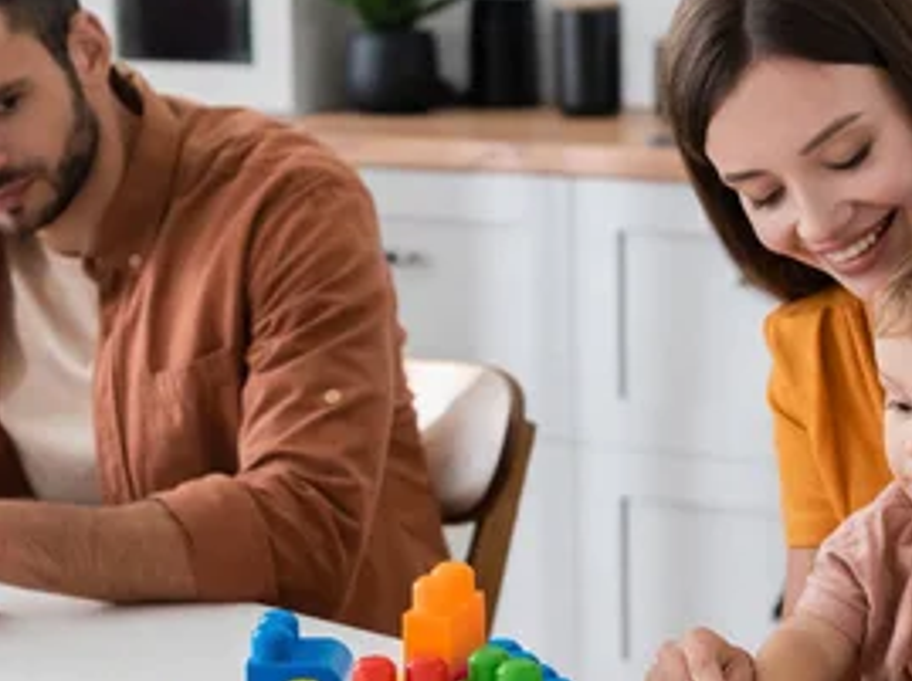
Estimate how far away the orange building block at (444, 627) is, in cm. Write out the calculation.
Opposite edges: (454, 560), (455, 679)
True span ≈ 7.9 cm
Apparent span = √((455 − 454)² + (679 − 560)²) = 119 px
Focal length ≈ 2530 px
Distance = focal length × true span ÷ apparent span = 2530 × 7.9 ÷ 119 = 168.0 cm
